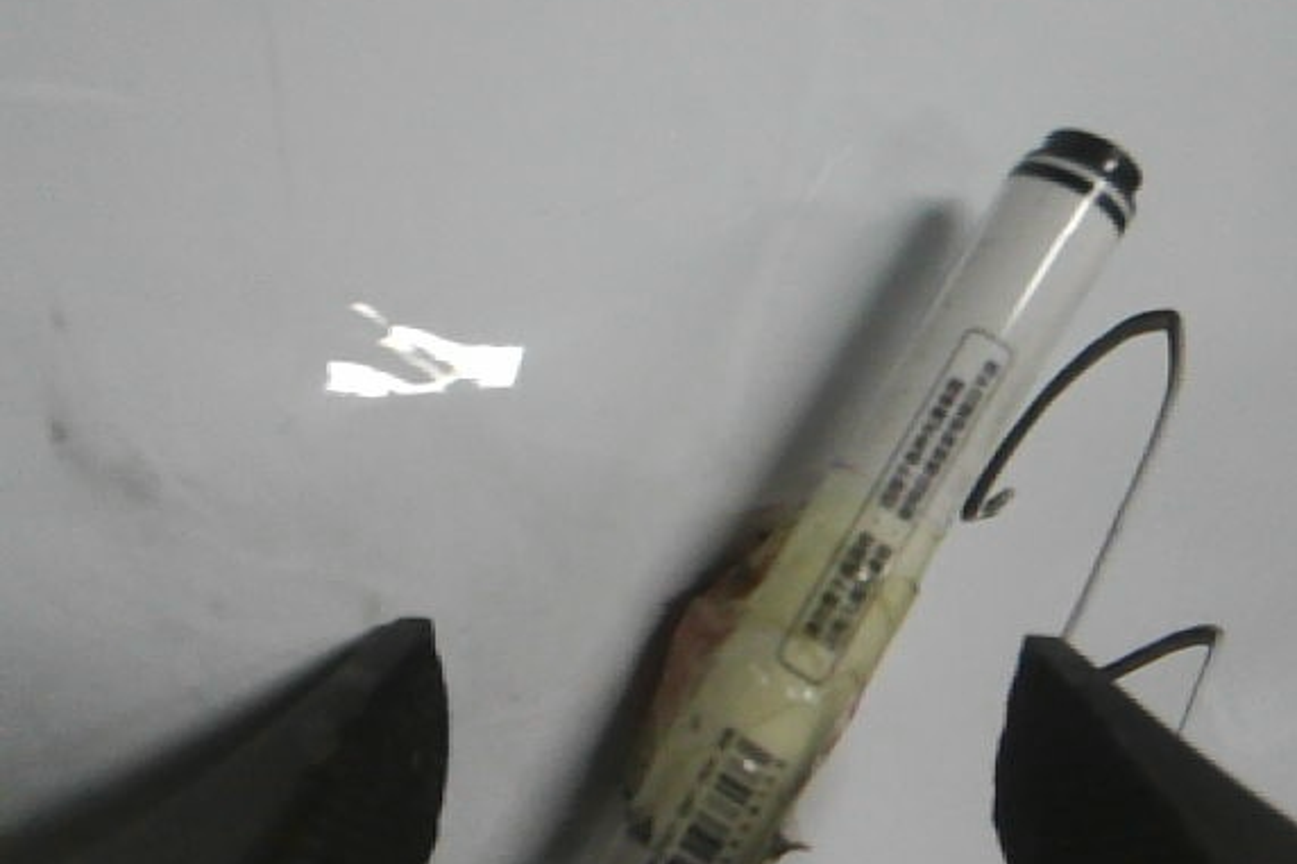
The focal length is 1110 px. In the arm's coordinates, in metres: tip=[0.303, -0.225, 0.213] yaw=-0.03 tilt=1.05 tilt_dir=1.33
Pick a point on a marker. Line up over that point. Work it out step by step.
Marker: pixel (933, 459)
Spot straight below the gripper: (717, 715)
Gap right in the picture ≈ 0.016 m
Gap up in the picture ≈ 0.023 m
Picture right, in the arm's axes = (cos(yaw), sin(yaw)) = (cos(-0.03), sin(-0.03)) = (1.000, -0.030)
Picture up, in the arm's axes = (-sin(yaw), cos(yaw)) = (0.030, 1.000)
Move = gap right * picture right + gap up * picture up = 0.016 * (1.000, -0.030) + 0.023 * (0.030, 1.000) = (0.017, 0.023) m
New position = tip + move = (0.303, -0.225) + (0.017, 0.023) = (0.320, -0.202) m
Distance to move = sqrt(0.017^2 + 0.023^2) = 0.029 m
Lined up to begin with (within 0.02 m)? 0.029 >= 0.02, so no
